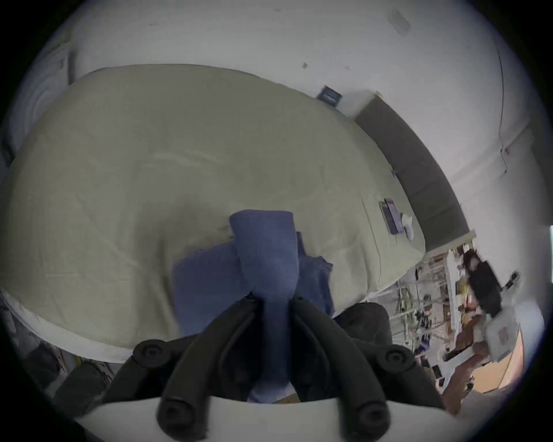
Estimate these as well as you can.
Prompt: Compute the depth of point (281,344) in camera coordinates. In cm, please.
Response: 7.6 cm

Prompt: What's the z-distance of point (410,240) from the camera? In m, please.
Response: 0.590 m

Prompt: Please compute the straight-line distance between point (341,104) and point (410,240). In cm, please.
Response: 110.5 cm

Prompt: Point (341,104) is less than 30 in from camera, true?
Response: no

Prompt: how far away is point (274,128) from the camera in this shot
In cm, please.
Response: 46.0 cm

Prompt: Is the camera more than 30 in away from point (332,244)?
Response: no

